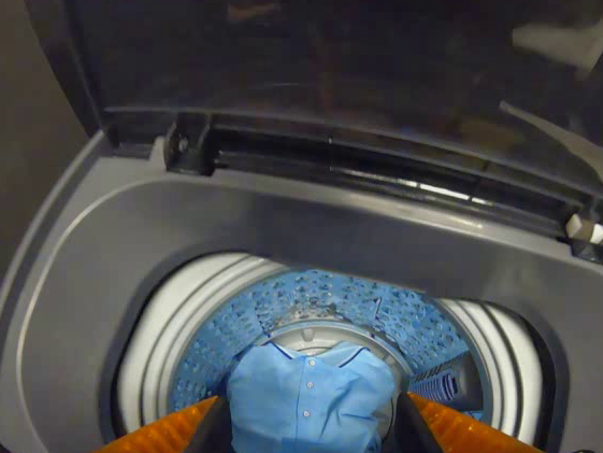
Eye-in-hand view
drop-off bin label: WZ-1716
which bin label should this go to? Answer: it should go to the bin labelled WZ-1716.
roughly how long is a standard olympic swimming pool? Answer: 50 metres
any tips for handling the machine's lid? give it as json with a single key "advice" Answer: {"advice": "make sure the lid is fully open before reaching in, and lower it slowly so it doesn't slam"}
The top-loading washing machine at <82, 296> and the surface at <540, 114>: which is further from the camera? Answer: Of the pair the top-loading washing machine at <82, 296> and the surface at <540, 114>, the one farther out is the top-loading washing machine at <82, 296>.
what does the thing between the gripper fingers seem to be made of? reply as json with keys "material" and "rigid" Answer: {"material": "fabric", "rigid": false}
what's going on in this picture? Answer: a gripper with orange and black fingers is holding a light blue piece of clothing with buttons over the open drum of a top-loading washing machine.
